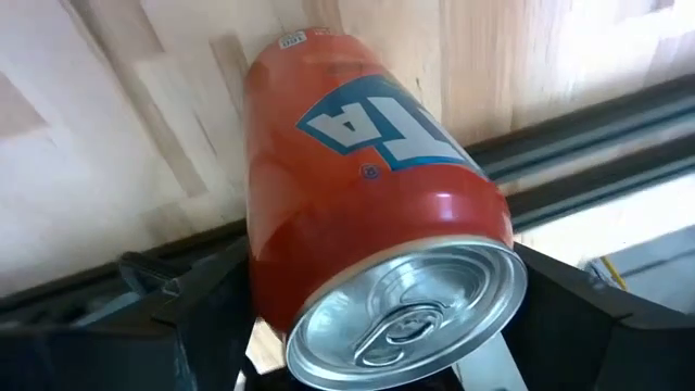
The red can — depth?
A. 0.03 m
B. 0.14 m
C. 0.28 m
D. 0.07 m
D
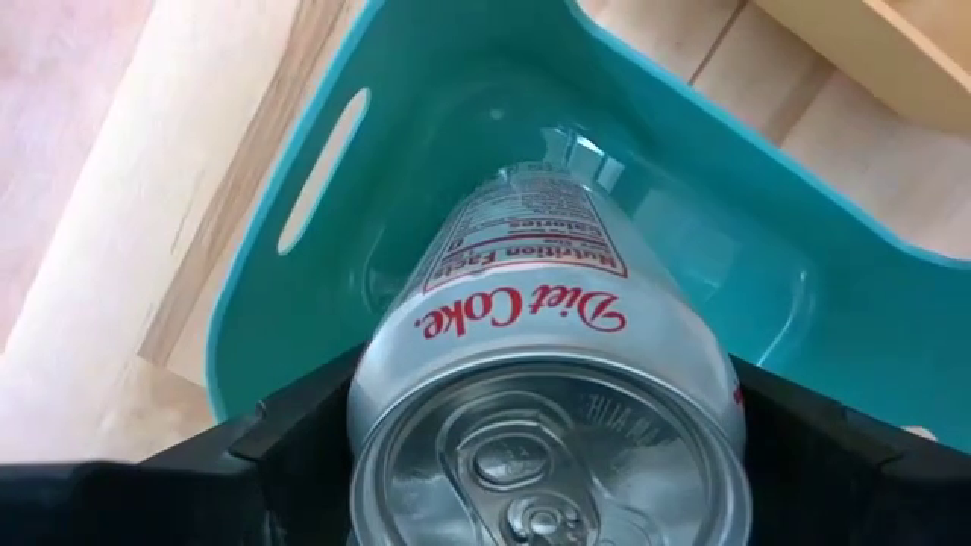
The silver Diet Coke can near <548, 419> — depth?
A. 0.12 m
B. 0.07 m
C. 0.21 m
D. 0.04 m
B
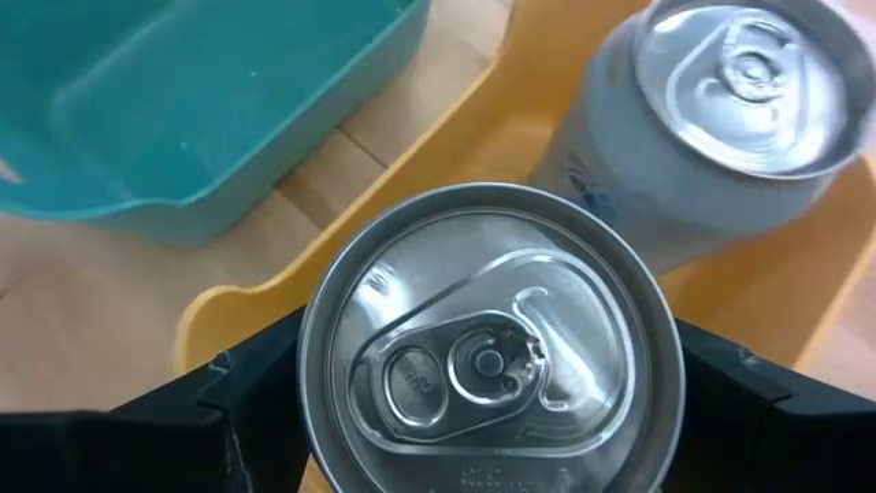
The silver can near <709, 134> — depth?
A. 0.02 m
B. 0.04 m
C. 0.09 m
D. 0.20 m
C
